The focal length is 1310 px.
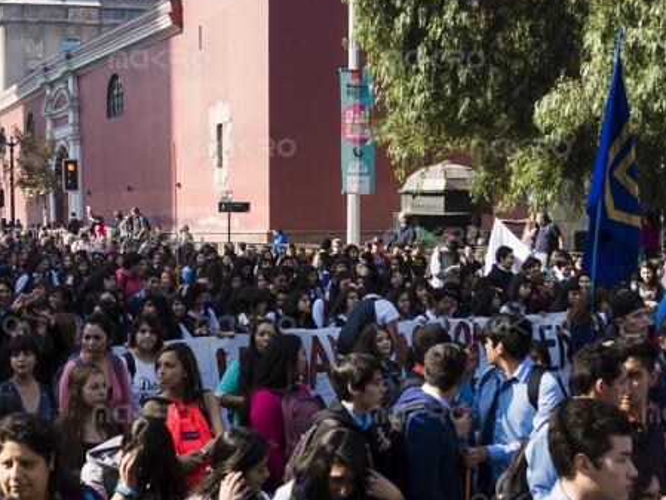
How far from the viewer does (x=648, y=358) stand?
238 inches

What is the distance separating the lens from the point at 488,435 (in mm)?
6852

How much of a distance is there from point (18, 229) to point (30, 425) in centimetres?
4688

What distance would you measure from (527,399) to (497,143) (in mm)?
15587

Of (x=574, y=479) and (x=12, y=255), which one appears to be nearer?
(x=574, y=479)

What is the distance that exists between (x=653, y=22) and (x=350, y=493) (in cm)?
1460

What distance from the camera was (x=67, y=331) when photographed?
977 centimetres

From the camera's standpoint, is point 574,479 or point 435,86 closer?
point 574,479

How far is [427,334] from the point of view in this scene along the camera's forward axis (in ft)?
23.0

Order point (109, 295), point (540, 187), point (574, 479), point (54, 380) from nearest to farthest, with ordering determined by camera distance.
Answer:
point (574, 479), point (54, 380), point (109, 295), point (540, 187)

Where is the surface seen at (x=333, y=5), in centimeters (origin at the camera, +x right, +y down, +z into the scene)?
(-2, -622, 3344)

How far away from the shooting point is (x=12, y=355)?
7542 mm

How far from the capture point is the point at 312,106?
110 feet

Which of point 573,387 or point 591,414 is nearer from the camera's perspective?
point 591,414

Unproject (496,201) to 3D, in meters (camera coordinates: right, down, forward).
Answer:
(3.00, -0.91, 24.54)

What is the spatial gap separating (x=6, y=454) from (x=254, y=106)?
1184 inches

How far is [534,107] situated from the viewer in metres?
20.9

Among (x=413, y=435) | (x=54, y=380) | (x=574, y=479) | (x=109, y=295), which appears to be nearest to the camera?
(x=574, y=479)

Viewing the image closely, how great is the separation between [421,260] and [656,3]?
6444 mm

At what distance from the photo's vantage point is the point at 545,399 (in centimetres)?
645

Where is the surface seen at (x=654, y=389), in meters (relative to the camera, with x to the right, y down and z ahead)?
(1.63, 0.71, 6.79)

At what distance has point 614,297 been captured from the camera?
10008mm

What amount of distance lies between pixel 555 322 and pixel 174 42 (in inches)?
1187
